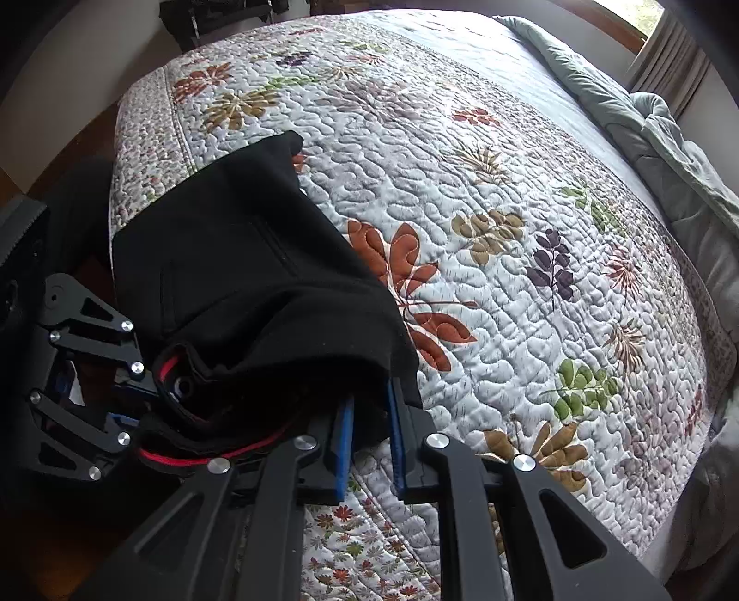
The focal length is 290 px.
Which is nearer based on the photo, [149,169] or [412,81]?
[149,169]

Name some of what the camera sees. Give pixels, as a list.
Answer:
- window (647,19)

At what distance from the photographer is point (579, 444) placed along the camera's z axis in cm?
19.2

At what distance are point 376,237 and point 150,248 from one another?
21.8 centimetres

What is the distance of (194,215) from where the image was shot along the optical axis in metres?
0.222

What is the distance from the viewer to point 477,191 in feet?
0.942

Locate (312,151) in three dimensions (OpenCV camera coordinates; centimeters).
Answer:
(-6.7, -19.5, 29.7)

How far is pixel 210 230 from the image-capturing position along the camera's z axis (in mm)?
218

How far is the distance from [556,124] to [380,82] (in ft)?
1.256

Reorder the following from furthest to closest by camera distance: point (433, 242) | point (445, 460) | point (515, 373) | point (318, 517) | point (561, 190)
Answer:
point (561, 190) > point (433, 242) > point (515, 373) > point (318, 517) > point (445, 460)

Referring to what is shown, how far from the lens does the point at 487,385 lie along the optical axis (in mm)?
210

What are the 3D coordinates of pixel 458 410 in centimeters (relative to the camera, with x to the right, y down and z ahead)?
(6.9, 7.5, 20.2)

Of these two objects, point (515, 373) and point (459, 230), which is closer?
point (515, 373)

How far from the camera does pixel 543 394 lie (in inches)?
8.21

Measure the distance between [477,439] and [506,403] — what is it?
39mm

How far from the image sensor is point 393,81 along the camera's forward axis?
380mm

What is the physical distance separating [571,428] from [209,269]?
348 mm

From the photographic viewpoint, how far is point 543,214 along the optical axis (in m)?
0.284
